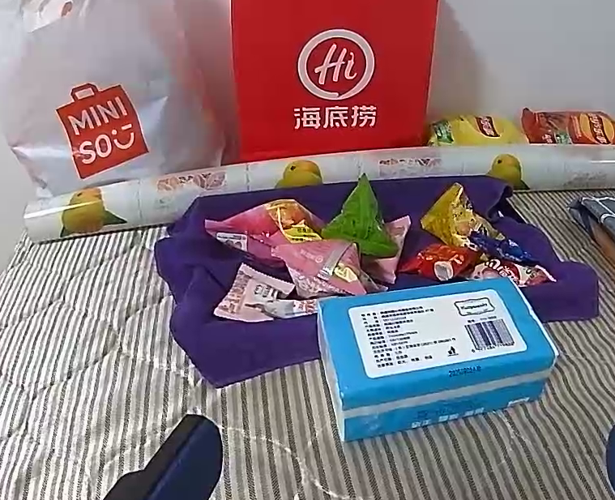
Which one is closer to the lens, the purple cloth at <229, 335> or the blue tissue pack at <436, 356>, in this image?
blue tissue pack
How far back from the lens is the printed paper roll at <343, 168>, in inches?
21.5
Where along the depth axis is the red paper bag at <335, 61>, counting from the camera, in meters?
0.524
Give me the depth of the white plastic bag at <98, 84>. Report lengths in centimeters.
47.4
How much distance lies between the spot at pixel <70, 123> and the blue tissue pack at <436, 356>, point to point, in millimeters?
455
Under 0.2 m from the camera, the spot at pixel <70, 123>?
No.
